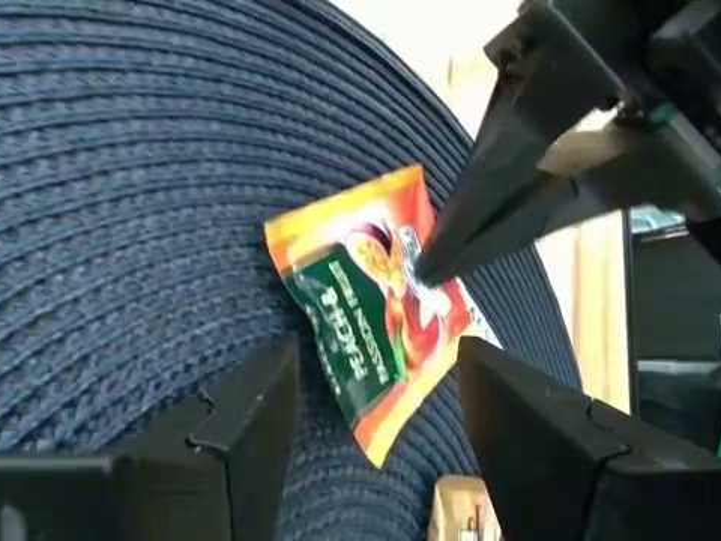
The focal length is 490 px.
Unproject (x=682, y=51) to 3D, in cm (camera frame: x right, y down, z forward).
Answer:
(7.6, -5.2, 11.7)

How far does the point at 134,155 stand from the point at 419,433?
4.44 inches

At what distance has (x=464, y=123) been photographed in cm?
19.9

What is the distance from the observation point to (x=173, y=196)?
0.101 meters

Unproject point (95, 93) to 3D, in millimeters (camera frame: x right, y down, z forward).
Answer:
(-51, -34, 92)

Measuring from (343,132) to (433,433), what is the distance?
0.098m

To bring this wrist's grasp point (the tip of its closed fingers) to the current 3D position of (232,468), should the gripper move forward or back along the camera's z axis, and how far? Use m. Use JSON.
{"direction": "back", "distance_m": 0.050}

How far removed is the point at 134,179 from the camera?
0.314 feet

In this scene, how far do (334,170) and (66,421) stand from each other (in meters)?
0.090

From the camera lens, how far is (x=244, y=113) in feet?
0.387

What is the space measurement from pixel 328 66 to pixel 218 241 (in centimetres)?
6.6

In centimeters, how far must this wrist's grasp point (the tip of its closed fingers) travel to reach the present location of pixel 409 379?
3.4

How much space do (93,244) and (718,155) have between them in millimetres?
152

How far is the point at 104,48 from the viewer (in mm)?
95

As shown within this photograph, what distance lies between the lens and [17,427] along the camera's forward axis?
0.076 meters

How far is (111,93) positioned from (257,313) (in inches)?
2.16

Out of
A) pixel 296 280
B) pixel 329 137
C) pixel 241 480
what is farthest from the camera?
pixel 329 137

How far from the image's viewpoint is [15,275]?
0.079m

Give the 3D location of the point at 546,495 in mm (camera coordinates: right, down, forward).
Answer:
(27, 32, 70)

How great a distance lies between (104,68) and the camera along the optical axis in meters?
0.094

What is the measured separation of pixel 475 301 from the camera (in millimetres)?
183

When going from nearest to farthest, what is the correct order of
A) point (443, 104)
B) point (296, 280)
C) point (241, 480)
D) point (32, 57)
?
point (241, 480), point (32, 57), point (296, 280), point (443, 104)

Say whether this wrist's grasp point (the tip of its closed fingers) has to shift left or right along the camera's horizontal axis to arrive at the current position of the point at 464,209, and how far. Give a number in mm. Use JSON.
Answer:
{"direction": "right", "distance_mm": 24}

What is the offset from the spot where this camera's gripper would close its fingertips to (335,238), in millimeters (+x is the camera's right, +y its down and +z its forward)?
(-13, -28, 18)

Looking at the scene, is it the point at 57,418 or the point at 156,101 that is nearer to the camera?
the point at 57,418

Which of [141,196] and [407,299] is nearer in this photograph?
[141,196]

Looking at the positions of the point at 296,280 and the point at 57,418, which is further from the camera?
the point at 296,280
